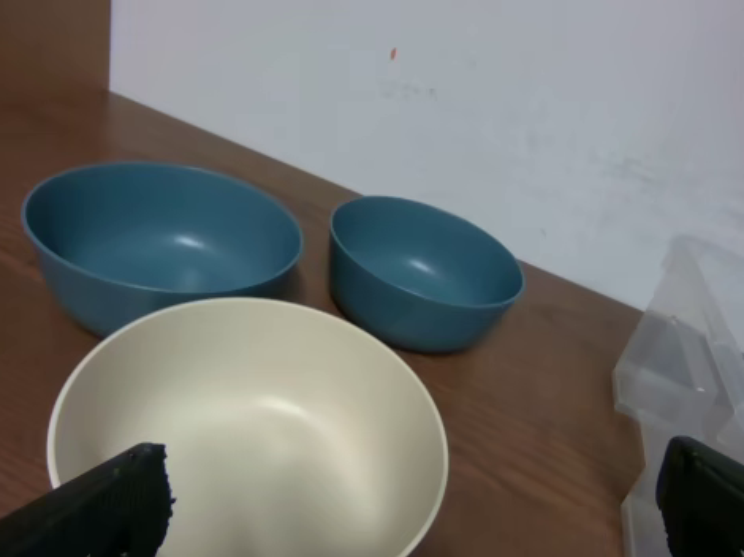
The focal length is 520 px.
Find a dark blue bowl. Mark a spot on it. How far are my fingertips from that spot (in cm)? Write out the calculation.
Where the fingertips would meet: at (399, 467), depth ~ 9.5 cm
Dark blue bowl: at (159, 236), depth ~ 40.3 cm
Forward = object depth - fingertip depth = 40.3 - 9.5 = 30.8 cm
Right of the fingertips ~ -19.2 cm
Down from the fingertips ~ -7.3 cm
Straight-line distance = sqrt(forward**2 + right**2 + down**2) = sqrt(30.8**2 + (-19.2)**2 + (-7.3)**2) = 37.0 cm
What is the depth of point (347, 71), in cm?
56.6
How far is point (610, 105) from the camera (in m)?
0.51
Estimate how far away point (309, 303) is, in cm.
41.6
